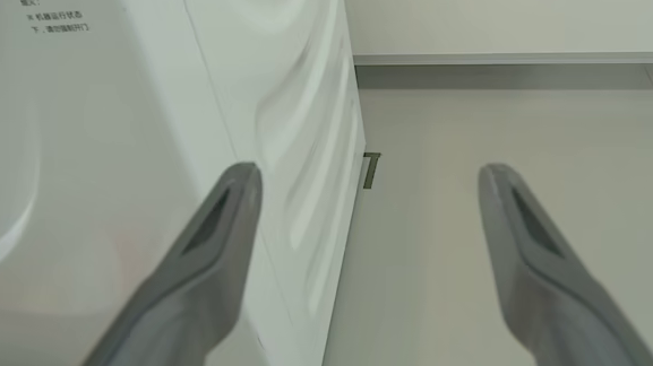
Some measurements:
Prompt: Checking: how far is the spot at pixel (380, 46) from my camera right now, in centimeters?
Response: It's 98.9 centimeters away.

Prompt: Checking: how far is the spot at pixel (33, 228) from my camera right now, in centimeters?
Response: It's 36.3 centimeters away.

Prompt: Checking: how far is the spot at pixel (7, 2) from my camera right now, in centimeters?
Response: It's 26.0 centimeters away.

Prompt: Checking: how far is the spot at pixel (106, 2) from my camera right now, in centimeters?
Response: It's 25.3 centimeters away.

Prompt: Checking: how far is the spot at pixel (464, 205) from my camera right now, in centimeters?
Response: It's 79.3 centimeters away.

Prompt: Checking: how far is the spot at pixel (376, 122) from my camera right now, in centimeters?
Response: It's 103.1 centimeters away.

